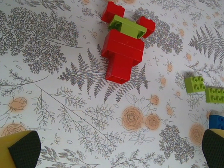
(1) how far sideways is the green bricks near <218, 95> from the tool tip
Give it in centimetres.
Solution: Best guess: 21.5 centimetres right.
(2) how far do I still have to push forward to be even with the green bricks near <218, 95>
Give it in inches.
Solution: 9.3 inches in the pointing direction.
